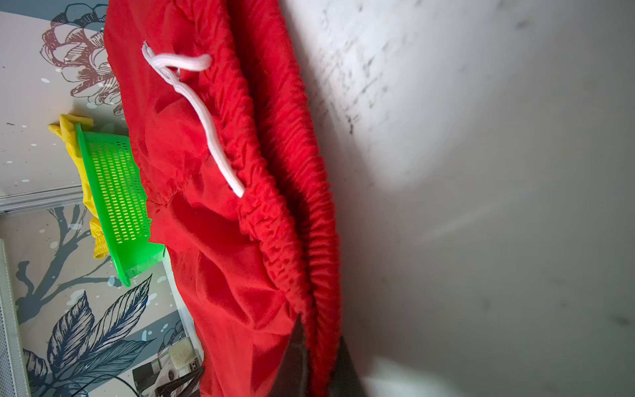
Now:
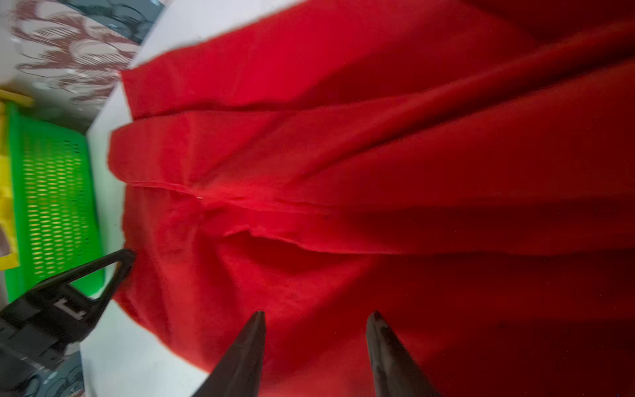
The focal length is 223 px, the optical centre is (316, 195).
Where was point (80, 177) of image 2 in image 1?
[132, 167]
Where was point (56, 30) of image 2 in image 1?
[74, 50]
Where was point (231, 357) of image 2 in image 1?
on the gripper
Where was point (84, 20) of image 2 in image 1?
[84, 32]
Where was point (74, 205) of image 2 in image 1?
[131, 186]
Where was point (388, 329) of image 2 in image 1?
on the gripper
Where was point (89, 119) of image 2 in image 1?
hidden
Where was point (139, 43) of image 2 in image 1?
hidden
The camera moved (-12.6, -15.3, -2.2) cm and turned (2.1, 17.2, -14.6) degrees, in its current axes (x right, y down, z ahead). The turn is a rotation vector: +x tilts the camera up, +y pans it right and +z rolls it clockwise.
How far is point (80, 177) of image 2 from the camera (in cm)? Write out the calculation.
Same point in image 1: (132, 167)
Lens distortion: small
Corrected for the turn = (132, 167) rotated by (-2.1, -17.2, 14.6) degrees = (0, 93)
Shift in y = 93 - 177 = -84 px
Pixels from centre = 93 - 195 = -102 px
Depth = (focal length × move down - pixels from centre × move ahead) / shift = (223 × (-15.3) - (-102) × (-2.2)) / (-84) = (-3411.9 - 224.4) / (-84) = -3636.3 / (-84) = 43.3 cm
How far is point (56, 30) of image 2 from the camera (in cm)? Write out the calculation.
Same point in image 1: (74, 50)
Lens distortion: small, but non-square pixels can throw off triangulation
Estimated depth ≈ 31.6 cm
